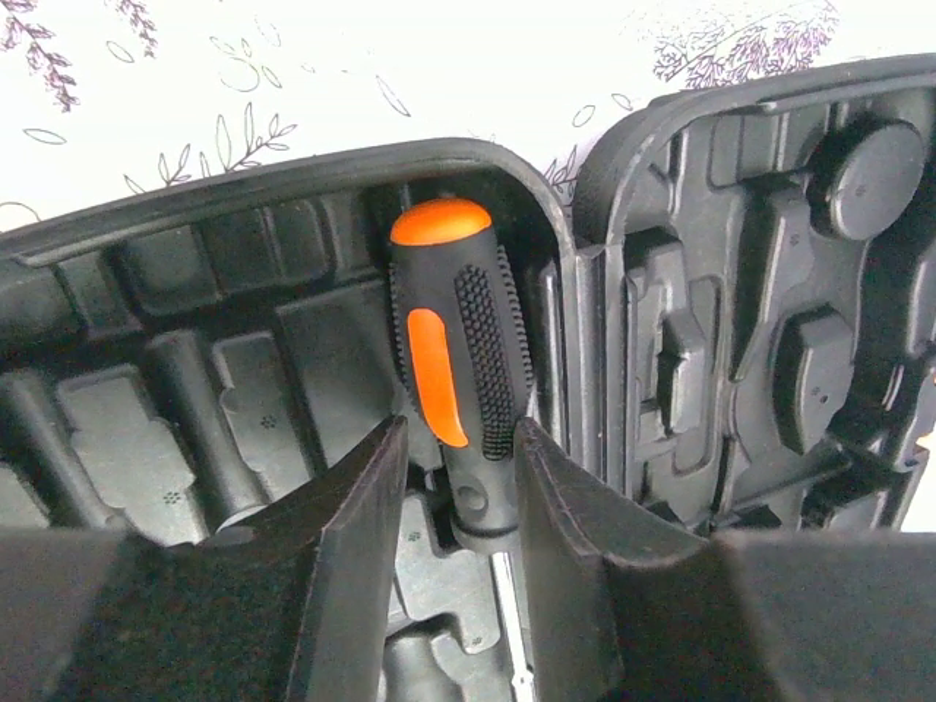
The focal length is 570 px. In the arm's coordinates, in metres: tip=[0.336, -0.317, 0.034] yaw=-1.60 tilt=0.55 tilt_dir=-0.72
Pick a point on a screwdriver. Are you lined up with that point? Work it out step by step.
Screwdriver: pixel (465, 369)
Spot straight below the gripper: (457, 430)
Error right in the image ≈ -0.001 m
Error up in the image ≈ 0.023 m
Image right, in the arm's axes = (cos(yaw), sin(yaw)) = (cos(-1.60), sin(-1.60)) = (-0.029, -1.000)
Image up, in the arm's axes = (-sin(yaw), cos(yaw)) = (1.000, -0.029)
Move = error right × image right + error up × image up = -0.001 × (-0.029, -1.000) + 0.023 × (1.000, -0.029) = (0.023, 0.000) m
Target = tip + move = (0.336, -0.317) + (0.023, 0.000) = (0.359, -0.317) m
Distance to move = √(0.023² + 0.000²) = 0.023 m
Lined up (within 0.02 m)? 0.023 ≥ 0.02, so no
